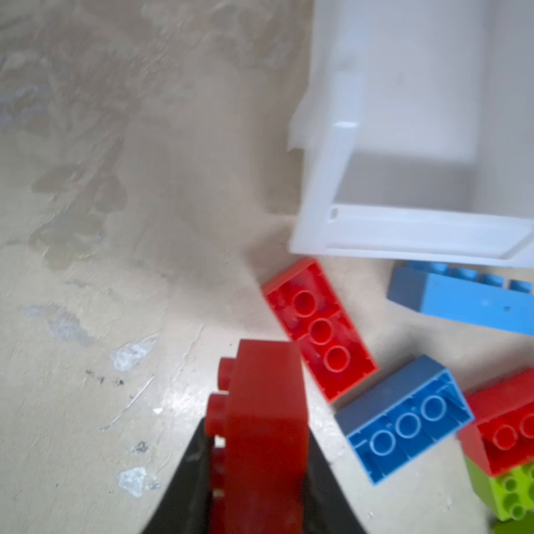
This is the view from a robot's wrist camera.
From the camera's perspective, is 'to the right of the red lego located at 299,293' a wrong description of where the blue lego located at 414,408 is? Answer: no
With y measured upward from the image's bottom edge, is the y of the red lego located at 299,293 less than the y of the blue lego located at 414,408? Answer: no
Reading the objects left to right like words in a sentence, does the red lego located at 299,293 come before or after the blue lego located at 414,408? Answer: before
